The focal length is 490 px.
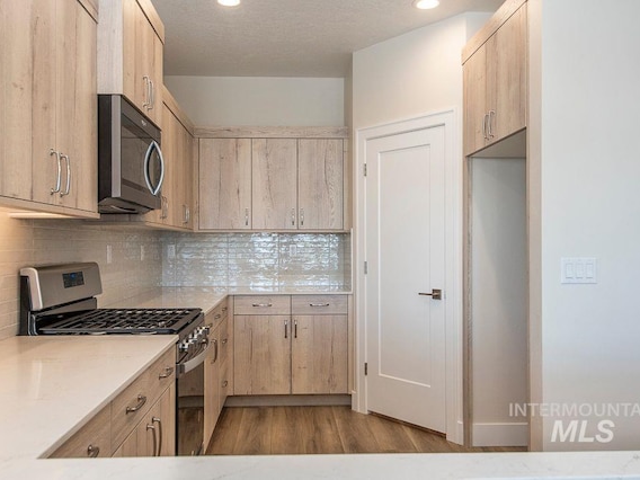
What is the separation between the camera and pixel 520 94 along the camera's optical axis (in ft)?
7.65

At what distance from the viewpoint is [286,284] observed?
4387 mm

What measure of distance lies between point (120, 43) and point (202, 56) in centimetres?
201

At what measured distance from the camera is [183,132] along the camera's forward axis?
3.68m

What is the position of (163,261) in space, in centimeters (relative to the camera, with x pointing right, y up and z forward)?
(-139, -20, 434)

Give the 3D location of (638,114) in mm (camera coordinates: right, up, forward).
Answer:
(1337, 528, 2109)

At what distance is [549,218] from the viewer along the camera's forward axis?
6.89 ft

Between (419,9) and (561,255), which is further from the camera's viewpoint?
(419,9)

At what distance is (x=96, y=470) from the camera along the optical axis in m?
0.76

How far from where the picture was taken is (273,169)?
4114 mm

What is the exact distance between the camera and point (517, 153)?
294 centimetres

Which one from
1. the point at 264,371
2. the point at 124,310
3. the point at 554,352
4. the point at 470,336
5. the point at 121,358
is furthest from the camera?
the point at 264,371

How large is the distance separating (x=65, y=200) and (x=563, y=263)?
6.44 feet

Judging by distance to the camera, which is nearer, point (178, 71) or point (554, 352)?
point (554, 352)

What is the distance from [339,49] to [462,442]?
114 inches

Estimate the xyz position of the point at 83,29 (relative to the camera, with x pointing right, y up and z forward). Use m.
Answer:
(-0.90, 0.80, 1.84)

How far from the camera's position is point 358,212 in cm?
375

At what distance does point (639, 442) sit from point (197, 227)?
10.6 ft

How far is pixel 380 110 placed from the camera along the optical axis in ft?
11.9

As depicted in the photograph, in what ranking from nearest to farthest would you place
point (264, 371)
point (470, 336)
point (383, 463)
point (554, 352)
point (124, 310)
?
point (383, 463) < point (554, 352) < point (124, 310) < point (470, 336) < point (264, 371)

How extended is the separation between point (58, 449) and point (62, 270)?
1.47 m

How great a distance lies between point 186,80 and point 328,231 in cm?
187

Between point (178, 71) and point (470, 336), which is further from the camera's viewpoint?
point (178, 71)
